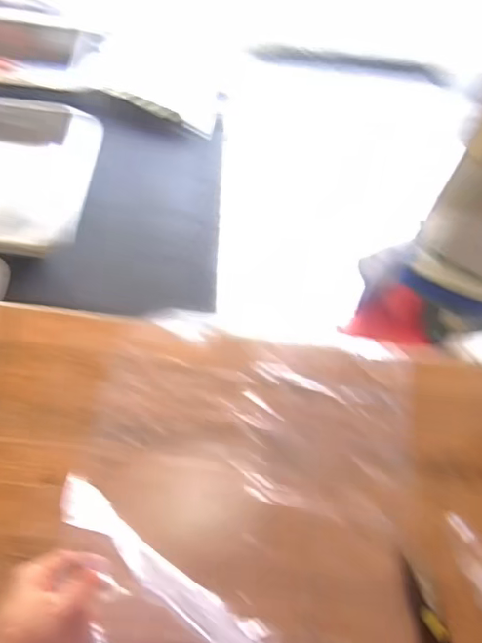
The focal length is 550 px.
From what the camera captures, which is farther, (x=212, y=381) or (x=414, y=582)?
(x=212, y=381)

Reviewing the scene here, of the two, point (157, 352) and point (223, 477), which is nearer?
point (223, 477)

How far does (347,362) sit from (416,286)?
0.605 m

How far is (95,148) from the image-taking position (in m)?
1.033

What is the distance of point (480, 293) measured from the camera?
4.023ft

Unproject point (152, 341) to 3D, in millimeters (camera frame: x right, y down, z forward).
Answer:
(-123, 29, 729)

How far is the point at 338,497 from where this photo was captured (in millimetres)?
657

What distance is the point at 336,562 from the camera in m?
0.611

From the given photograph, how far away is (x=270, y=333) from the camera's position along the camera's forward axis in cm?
192.4

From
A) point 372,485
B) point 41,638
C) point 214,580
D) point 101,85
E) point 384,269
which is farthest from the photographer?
point 384,269

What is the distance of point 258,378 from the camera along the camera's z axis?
0.730 metres

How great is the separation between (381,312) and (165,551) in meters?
0.936

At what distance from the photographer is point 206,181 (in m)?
1.062

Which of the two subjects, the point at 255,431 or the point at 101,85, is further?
the point at 101,85

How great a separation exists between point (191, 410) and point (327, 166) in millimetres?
1472

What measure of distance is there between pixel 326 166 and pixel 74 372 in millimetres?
1501

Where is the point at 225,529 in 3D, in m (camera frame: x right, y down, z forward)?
(-0.020, 0.244, 0.618)

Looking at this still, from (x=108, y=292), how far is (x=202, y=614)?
2.145 feet

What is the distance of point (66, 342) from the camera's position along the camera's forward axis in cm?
69.6

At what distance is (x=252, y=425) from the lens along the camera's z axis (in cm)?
69.4

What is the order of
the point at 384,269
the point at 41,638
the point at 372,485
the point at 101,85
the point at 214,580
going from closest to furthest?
the point at 41,638, the point at 214,580, the point at 372,485, the point at 101,85, the point at 384,269

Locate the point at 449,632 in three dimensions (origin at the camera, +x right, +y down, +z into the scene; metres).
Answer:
(0.227, 0.347, 0.600)

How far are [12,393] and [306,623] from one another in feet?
1.421
